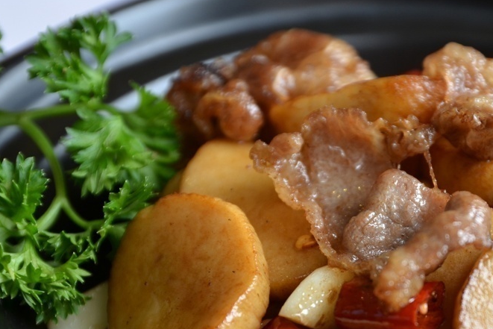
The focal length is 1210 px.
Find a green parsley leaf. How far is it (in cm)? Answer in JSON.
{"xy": [21, 189], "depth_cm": 26.5}
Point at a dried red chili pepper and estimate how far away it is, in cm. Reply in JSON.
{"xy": [383, 321], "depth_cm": 23.9}
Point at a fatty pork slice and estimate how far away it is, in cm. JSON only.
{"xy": [371, 199], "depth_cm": 25.4}
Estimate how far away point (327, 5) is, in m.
0.35
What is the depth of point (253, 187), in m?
0.28
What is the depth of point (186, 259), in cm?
26.2
